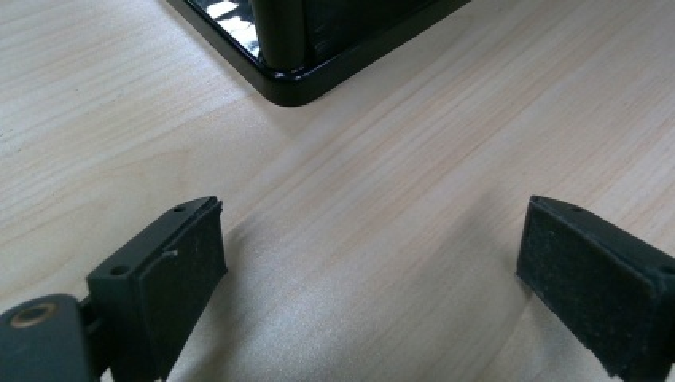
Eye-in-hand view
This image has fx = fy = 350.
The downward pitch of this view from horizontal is 63 degrees.
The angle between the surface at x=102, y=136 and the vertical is 90 degrees.
